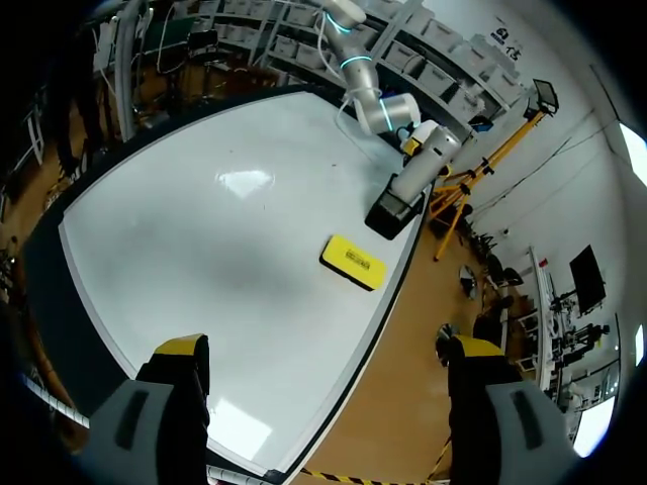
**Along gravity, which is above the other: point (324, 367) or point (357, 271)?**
point (357, 271)

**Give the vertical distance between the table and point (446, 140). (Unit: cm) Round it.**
23

